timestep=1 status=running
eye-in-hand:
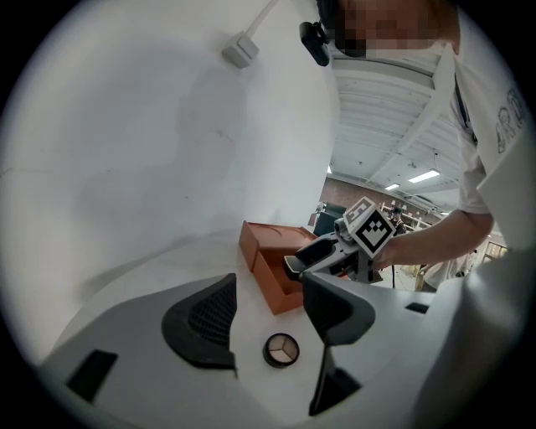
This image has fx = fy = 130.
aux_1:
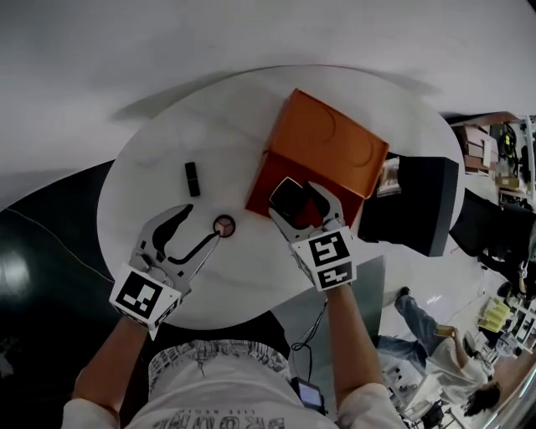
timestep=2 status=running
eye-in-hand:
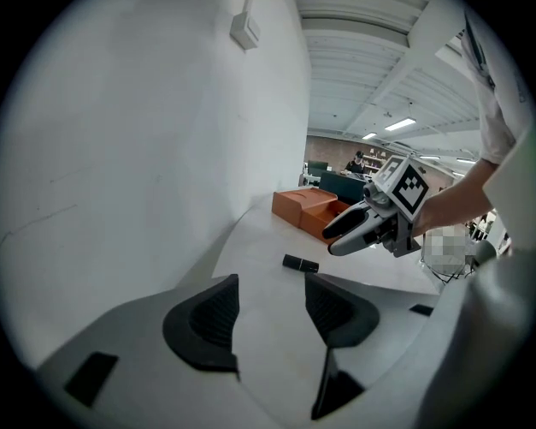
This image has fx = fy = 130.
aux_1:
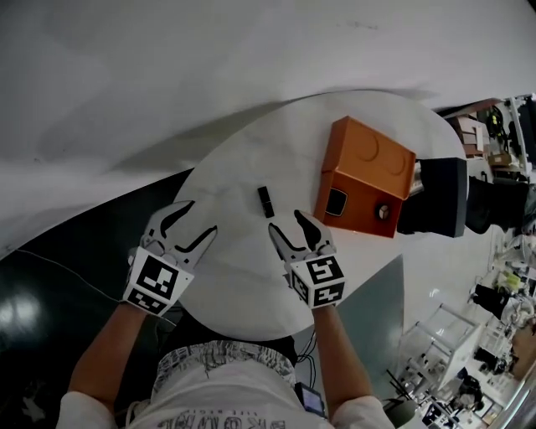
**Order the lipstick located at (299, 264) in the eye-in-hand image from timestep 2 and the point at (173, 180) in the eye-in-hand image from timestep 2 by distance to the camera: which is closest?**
point at (173, 180) in the eye-in-hand image from timestep 2

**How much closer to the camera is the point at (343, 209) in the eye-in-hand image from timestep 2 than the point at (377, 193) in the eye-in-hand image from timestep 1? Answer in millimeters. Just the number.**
3050

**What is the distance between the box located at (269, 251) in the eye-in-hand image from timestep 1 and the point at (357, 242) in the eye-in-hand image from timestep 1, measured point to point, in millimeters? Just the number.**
189

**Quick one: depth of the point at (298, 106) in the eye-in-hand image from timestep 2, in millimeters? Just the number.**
934

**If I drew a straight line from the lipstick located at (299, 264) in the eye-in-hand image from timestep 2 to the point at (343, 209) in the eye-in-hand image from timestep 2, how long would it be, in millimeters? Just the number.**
366

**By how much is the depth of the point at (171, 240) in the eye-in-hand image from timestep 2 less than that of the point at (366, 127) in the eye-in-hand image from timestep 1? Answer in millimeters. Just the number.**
1496

